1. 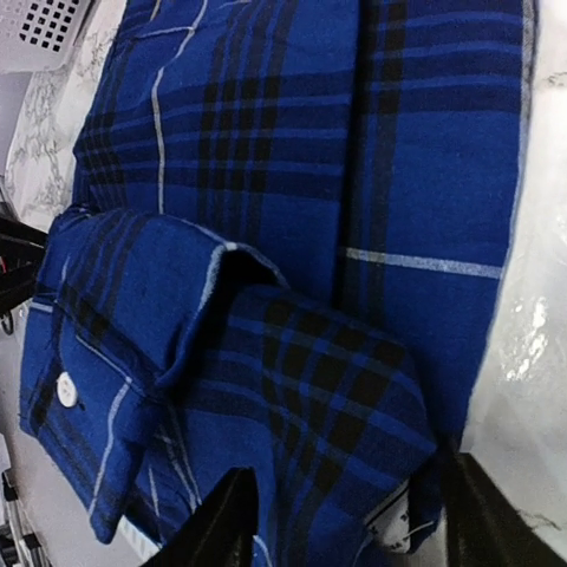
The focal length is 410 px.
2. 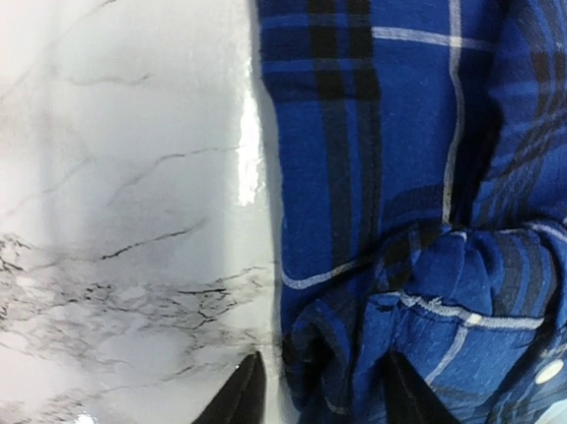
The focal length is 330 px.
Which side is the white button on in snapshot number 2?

Right.

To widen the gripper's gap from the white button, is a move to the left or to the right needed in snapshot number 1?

Right.

